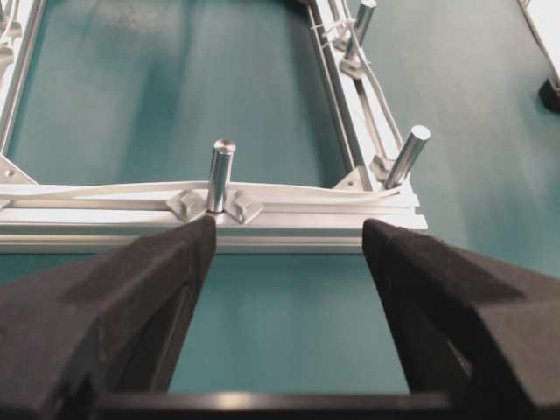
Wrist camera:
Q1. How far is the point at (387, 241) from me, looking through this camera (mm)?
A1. 142mm

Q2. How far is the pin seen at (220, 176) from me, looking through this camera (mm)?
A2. 322mm

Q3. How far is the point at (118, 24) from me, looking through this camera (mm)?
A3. 495mm

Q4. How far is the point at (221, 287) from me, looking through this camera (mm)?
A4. 343mm

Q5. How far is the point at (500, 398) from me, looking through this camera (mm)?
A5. 83mm

